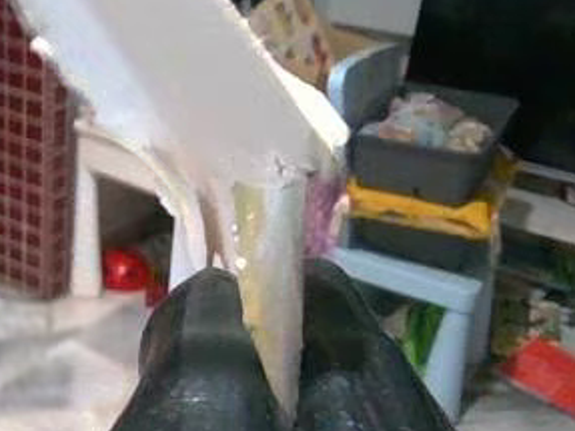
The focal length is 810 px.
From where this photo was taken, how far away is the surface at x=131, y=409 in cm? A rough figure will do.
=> Estimated at 6cm.
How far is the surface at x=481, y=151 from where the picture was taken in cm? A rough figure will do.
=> Depth: 143cm.
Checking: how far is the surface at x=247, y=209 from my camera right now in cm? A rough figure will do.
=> Depth: 7cm.
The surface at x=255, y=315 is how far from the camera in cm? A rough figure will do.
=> Depth: 7cm.
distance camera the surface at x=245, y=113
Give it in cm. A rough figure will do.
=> It's 8cm away.
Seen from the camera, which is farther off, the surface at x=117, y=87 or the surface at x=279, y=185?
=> That would be the surface at x=117, y=87.
